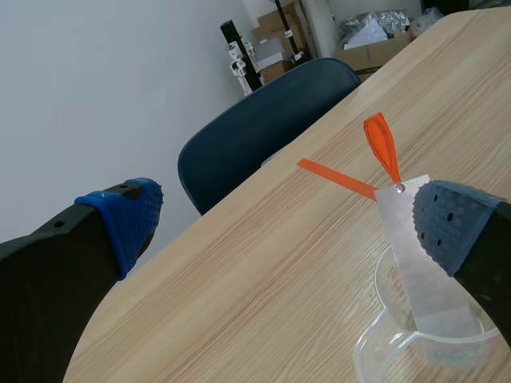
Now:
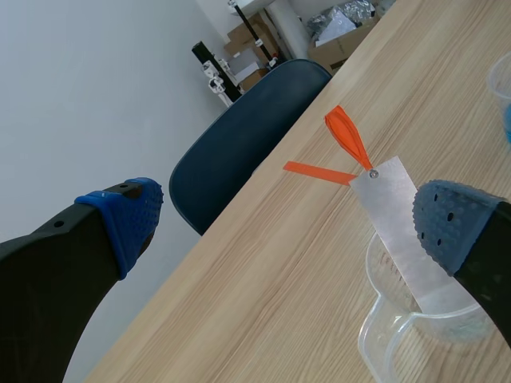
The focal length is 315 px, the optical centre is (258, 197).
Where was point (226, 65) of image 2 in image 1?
[251, 50]
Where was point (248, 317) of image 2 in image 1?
[239, 304]
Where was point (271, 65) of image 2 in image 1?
[296, 58]
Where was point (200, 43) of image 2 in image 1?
[230, 22]
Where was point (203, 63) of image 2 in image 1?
[229, 43]
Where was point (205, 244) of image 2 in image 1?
[205, 224]
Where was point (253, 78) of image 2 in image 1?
[275, 68]
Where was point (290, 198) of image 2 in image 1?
[299, 195]
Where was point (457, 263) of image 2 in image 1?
on the gripper
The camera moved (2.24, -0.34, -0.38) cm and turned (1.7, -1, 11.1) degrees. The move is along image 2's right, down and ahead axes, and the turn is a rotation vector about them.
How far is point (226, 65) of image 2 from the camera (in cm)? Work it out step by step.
Same point in image 1: (251, 50)
Lens distortion: small
Corrected for the turn = (251, 50) rotated by (-1.7, 1, -11.1) degrees = (230, 65)
Shift in x = 230 - 226 = 4 px, too small to triangulate
Estimated depth ~ 212.3 cm
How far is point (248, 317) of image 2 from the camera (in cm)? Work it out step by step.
Same point in image 1: (239, 304)
Lens distortion: small
Corrected for the turn = (239, 304) rotated by (-1.7, 1, -11.1) degrees = (266, 316)
Shift in x = 266 - 248 = 18 px
Pixels from centre = 266 - 258 = 8 px
Depth = (focal length * move right - pixels from centre * move ahead) / shift = (315 * 2.24 - 8 * (-0.38)) / 18 = (705.6 - (-3.04)) / 18 = 708.64 / 18 = 39.4 cm
